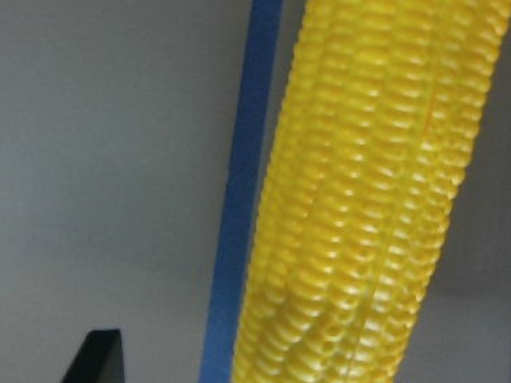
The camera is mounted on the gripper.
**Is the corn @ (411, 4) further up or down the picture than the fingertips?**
up

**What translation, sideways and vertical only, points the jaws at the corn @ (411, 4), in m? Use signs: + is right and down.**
(+0.024, -0.084)

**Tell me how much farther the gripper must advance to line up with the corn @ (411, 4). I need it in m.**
0.005

